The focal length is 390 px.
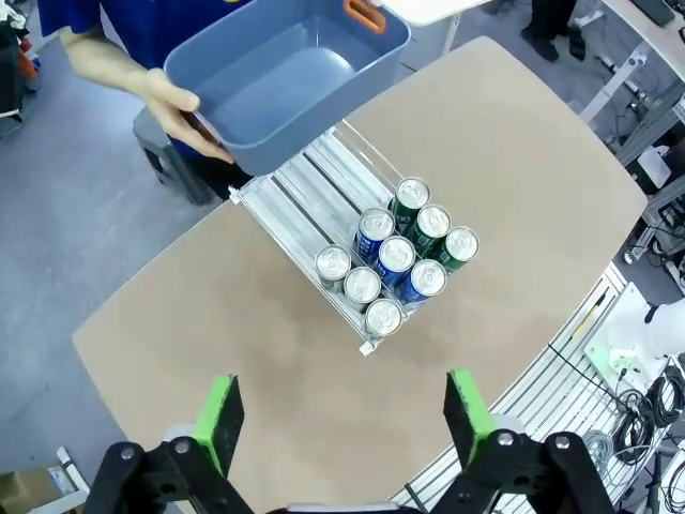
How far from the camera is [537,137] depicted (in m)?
0.753

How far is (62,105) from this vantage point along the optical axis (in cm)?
174.5

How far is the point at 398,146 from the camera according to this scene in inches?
28.82

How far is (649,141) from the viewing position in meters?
1.288

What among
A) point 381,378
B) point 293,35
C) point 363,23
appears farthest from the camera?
point 381,378

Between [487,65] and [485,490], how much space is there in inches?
37.14

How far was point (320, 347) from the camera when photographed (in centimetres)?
63.6

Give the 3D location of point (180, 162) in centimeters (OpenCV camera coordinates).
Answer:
(-62.2, -37.1, 134.2)

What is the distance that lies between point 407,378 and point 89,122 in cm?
210.5

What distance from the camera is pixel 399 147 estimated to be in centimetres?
73.2

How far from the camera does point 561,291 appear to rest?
668mm

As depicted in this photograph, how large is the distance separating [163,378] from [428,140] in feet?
2.221

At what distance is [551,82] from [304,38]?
2.043m

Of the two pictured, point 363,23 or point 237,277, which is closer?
point 363,23

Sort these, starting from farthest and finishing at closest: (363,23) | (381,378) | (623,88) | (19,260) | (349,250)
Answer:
(623,88) > (19,260) > (349,250) > (381,378) > (363,23)

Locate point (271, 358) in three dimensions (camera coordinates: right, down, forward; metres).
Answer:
(-0.123, 0.165, 0.629)

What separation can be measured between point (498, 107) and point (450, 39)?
55.0 cm

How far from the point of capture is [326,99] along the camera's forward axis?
1.336 ft

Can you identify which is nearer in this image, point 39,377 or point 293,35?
point 293,35

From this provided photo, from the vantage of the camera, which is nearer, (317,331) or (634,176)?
(317,331)

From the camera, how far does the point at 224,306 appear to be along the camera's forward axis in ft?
2.125

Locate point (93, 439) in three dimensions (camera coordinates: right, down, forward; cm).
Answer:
(-109.1, 77.9, 129.9)

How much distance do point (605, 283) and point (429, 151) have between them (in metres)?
0.566
